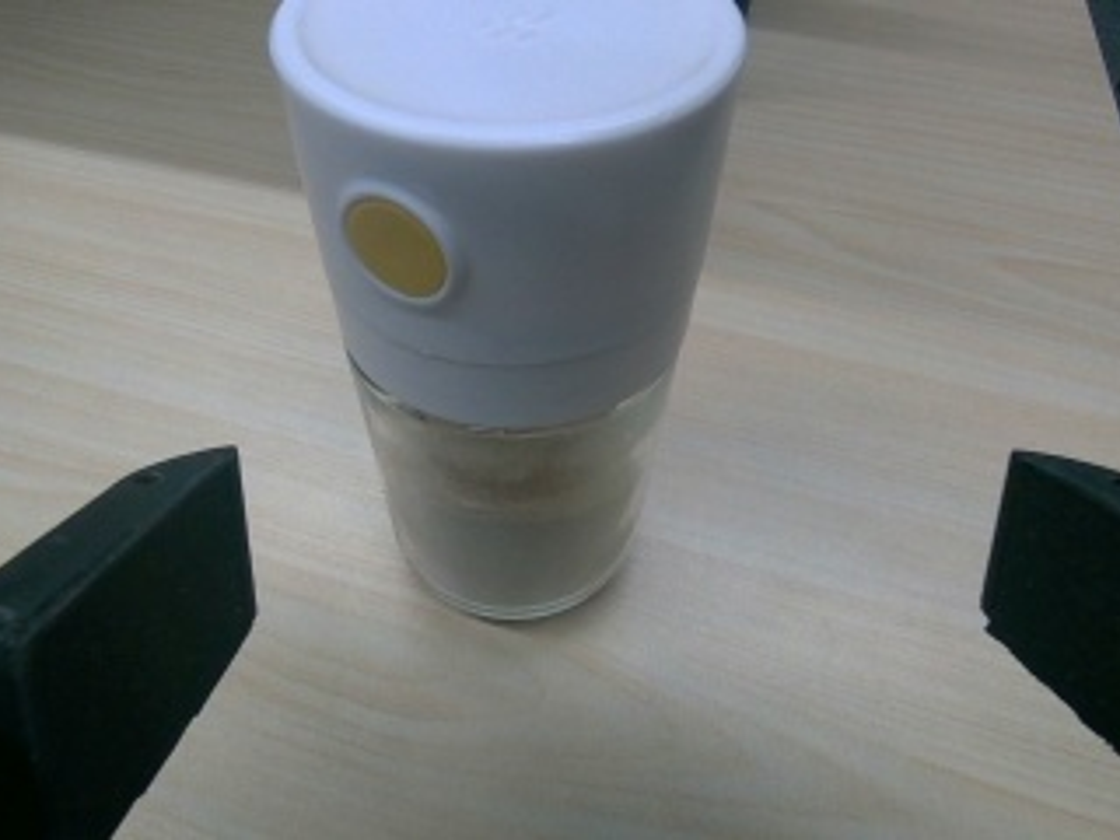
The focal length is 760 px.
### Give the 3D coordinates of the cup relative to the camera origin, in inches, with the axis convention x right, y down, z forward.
[-0.2, -1.5, 3.9]

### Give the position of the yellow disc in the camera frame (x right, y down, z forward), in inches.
[-0.8, -1.0, 4.3]

